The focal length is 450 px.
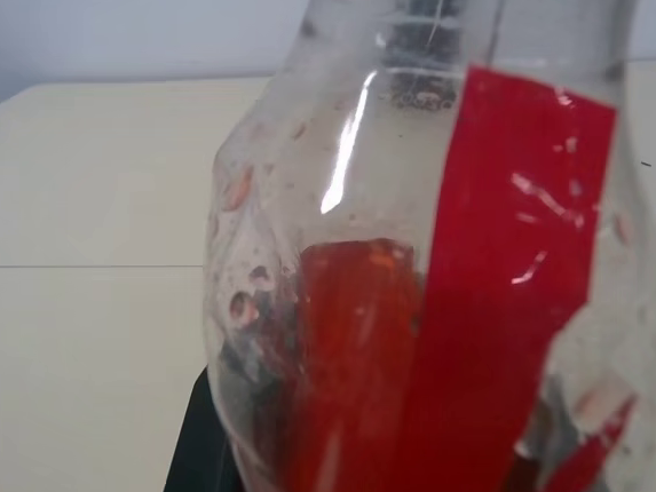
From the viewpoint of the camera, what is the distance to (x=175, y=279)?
0.229 m

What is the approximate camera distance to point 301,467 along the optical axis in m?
0.065

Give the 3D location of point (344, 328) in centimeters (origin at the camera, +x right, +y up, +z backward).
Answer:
(0.4, -2.3, -12.5)

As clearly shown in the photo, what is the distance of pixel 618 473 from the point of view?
124 millimetres

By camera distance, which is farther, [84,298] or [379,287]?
[84,298]

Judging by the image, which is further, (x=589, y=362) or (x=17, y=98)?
(x=17, y=98)

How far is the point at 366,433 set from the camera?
2.83 inches

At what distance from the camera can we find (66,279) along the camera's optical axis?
0.234m

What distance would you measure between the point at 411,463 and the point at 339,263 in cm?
8.7

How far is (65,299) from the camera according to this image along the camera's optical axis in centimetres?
22.1

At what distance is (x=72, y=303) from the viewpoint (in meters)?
0.218

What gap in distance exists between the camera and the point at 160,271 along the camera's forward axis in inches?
9.27

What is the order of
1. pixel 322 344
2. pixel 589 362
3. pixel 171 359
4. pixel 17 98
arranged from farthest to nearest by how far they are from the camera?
1. pixel 17 98
2. pixel 171 359
3. pixel 589 362
4. pixel 322 344

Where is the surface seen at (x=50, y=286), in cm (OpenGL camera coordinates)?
(-14.5, -2.1, -23.1)

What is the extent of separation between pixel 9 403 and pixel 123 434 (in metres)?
0.054

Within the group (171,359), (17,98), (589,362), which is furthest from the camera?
(17,98)

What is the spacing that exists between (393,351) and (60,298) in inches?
7.25

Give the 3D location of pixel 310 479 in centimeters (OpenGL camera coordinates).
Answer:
(-0.2, -3.4, -6.5)

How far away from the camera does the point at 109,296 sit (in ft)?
0.721

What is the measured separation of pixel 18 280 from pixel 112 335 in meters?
0.084

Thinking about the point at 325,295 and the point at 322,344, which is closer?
the point at 322,344

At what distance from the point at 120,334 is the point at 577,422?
0.579ft
